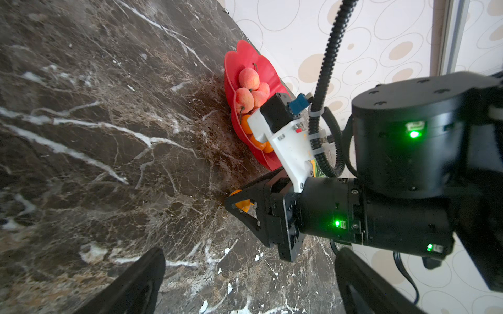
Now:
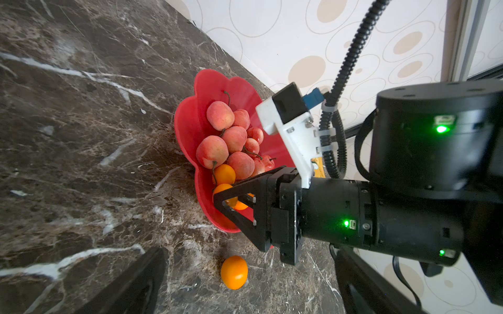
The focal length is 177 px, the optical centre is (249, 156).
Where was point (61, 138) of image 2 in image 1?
[150, 64]
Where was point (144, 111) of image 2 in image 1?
[196, 64]
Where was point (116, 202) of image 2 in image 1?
[180, 117]
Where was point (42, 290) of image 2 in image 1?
[143, 150]
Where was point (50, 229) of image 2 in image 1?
[146, 116]
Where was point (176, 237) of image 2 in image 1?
[215, 156]
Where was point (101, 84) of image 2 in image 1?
[171, 37]
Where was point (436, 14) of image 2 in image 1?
[424, 28]
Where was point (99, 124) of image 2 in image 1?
[170, 63]
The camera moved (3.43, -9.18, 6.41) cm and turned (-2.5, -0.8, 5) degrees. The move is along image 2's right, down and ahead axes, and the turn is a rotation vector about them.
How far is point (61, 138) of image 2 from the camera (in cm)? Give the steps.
Match in image 1: (150, 64)
Lens distortion: small, but non-square pixels can throw off triangulation
Depth by eye ≈ 15.3 cm
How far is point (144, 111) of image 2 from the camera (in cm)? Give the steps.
Match in image 1: (196, 64)
Lens distortion: small, but non-square pixels can throw off triangulation
Depth by eye ≈ 21.5 cm
